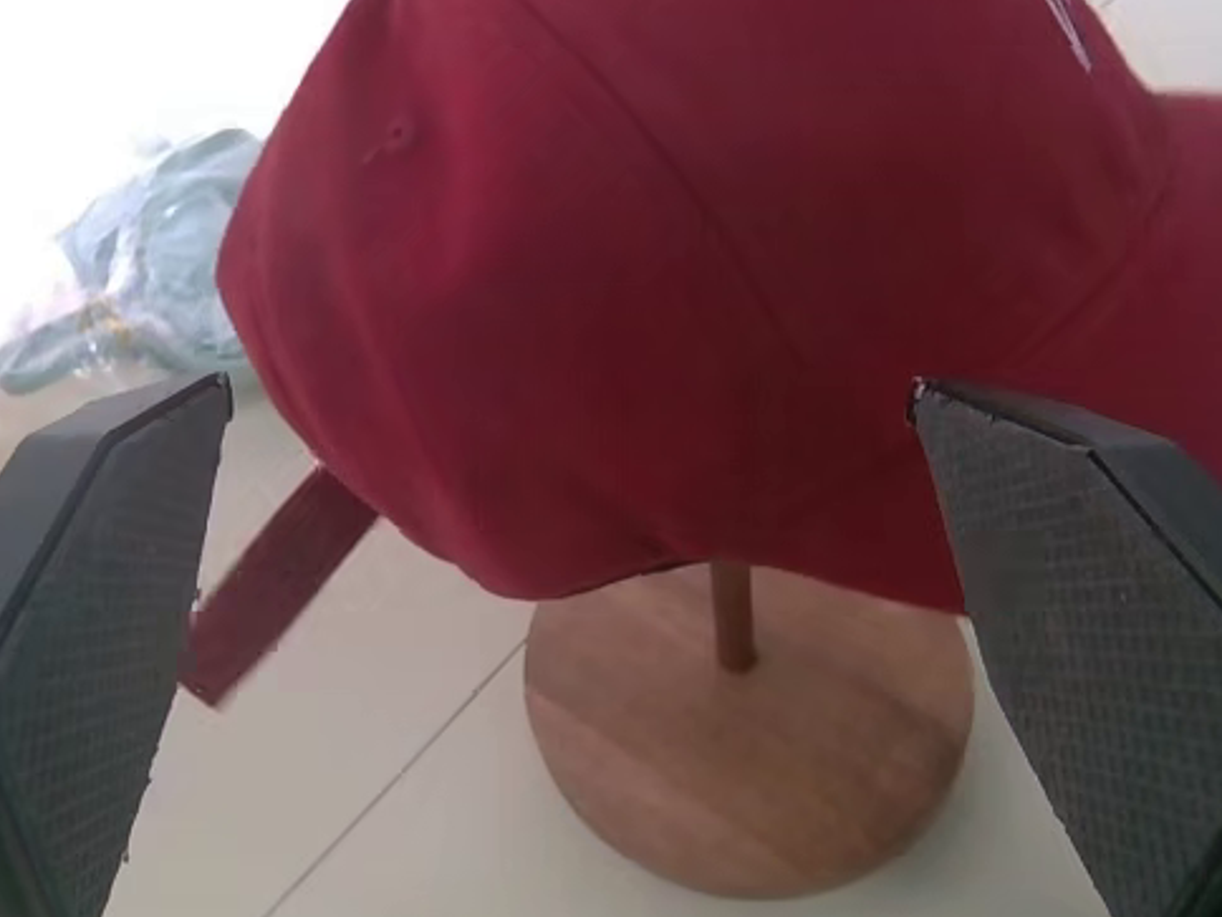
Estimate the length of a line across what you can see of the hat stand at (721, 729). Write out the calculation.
Physical size ≈ 12.8 cm
Edges: (524, 690), (957, 776)
Apparent size = sqrt((957 - 524)^2 + (776 - 690)^2) = 441 px
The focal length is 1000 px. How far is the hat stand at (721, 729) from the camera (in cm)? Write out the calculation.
Distance from the camera = focal length * physical size / apparent size = 1000 * 12.8 / 441 = 29.0 cm
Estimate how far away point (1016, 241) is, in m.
0.125
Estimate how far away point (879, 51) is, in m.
0.126
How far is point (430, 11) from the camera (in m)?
0.148
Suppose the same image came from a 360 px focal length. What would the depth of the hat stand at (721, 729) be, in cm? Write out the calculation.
Distance from the camera = focal length * physical size / apparent size = 360 * 12.8 / 441 = 10.4 cm
